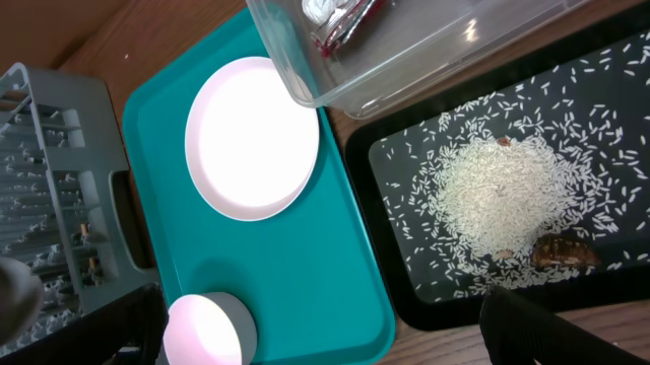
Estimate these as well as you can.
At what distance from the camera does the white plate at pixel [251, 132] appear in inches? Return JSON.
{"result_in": 15.5}
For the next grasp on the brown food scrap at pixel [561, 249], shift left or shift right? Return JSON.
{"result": "right"}
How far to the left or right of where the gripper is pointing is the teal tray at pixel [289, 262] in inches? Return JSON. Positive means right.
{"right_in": -1.5}
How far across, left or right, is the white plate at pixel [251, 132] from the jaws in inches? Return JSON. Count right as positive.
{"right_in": -3.4}
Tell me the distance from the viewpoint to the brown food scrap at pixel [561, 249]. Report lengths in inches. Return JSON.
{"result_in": 10.0}
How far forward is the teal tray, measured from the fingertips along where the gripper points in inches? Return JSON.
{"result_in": 9.2}
